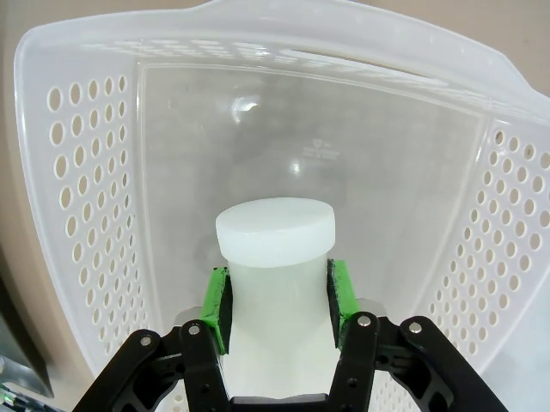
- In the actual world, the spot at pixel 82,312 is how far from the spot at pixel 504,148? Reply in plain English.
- 0.221 m or so.
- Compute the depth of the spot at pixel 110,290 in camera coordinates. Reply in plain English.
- Maybe 0.140 m.
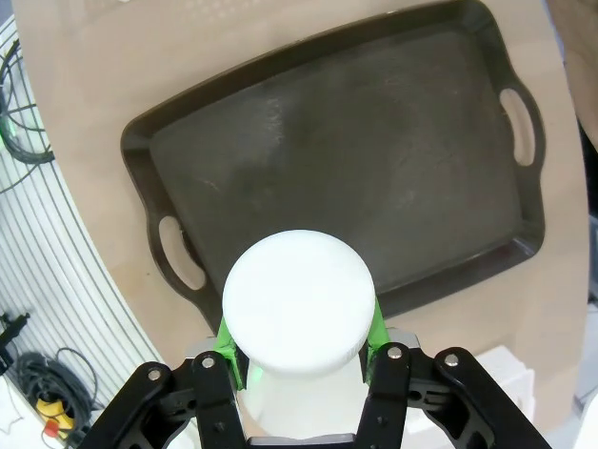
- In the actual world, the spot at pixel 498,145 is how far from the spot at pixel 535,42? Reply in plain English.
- 0.137 m or so.
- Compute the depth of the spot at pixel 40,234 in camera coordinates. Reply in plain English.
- Maybe 0.511 m.
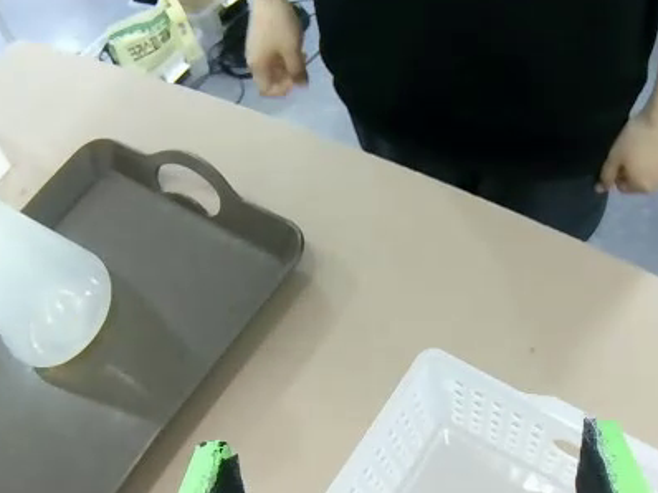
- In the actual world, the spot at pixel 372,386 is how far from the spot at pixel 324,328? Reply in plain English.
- 0.056 m or so.
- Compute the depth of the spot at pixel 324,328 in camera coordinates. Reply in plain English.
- Maybe 0.410 m.
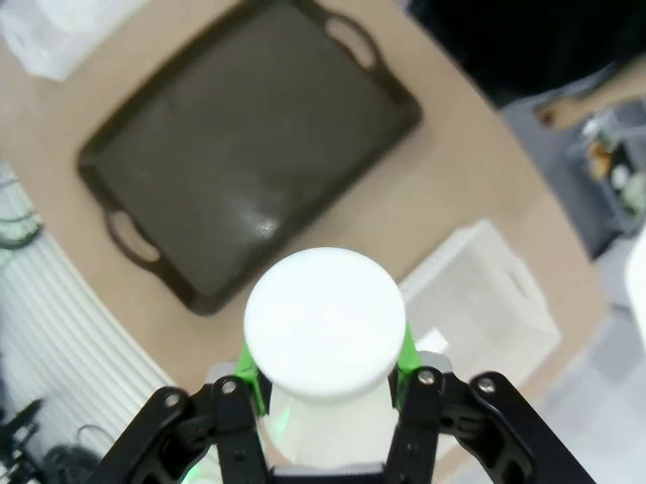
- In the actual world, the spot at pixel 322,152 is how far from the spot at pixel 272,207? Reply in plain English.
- 0.093 m or so.
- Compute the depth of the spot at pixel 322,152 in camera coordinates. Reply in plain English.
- Maybe 0.448 m.
